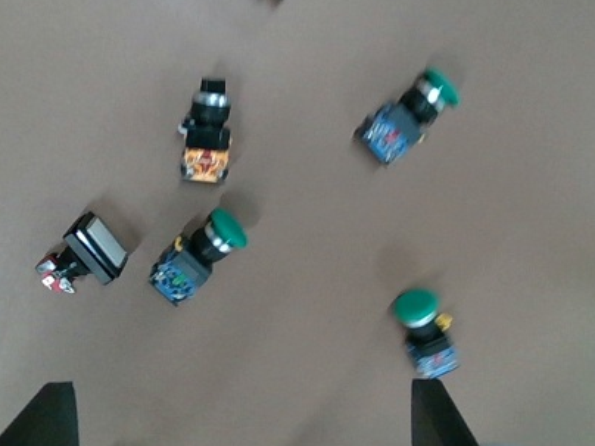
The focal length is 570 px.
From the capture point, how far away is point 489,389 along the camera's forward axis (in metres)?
0.570

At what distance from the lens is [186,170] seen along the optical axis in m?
0.423

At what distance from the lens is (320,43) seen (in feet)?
1.419

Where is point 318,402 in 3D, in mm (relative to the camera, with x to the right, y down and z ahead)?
(19, 165, 540)

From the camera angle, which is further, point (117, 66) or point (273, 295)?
point (273, 295)

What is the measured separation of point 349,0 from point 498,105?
155mm

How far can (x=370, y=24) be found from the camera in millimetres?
434

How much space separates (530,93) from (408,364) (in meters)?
0.266

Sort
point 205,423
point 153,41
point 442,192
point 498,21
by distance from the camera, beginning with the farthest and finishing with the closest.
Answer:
1. point 205,423
2. point 442,192
3. point 498,21
4. point 153,41

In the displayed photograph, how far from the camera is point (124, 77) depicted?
41.5 centimetres

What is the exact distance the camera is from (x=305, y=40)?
430 millimetres

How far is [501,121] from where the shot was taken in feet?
1.574

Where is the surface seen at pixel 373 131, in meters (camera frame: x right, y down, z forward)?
(0.058, -0.071, 0.437)

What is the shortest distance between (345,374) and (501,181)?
0.732ft

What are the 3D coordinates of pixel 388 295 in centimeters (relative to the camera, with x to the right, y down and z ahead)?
(8.0, 6.3, 51.5)

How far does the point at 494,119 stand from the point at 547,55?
0.068m

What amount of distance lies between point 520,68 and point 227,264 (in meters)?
0.293

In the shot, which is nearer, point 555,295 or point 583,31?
point 583,31

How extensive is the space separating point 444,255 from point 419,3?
0.216 metres

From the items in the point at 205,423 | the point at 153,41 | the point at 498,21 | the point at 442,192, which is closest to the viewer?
the point at 153,41

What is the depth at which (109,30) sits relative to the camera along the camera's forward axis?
403 millimetres

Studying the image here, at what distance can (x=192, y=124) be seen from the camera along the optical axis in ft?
1.354

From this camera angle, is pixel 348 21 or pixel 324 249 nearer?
pixel 348 21
